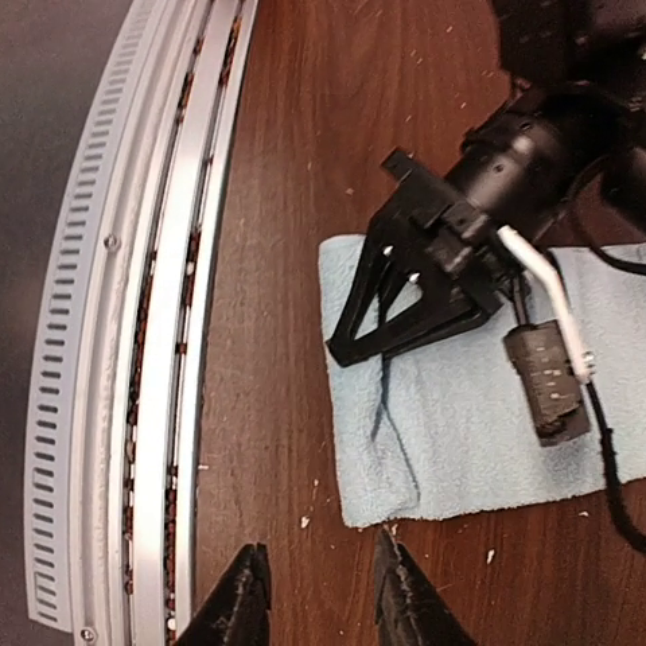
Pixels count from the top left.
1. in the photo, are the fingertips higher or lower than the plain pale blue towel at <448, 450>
Lower.
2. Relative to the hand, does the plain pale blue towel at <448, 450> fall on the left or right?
Right.
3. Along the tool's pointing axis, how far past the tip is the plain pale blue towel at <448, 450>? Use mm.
131 mm.
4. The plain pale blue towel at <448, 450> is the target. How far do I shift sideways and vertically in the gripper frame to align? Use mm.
Right by 72 mm, down by 77 mm.
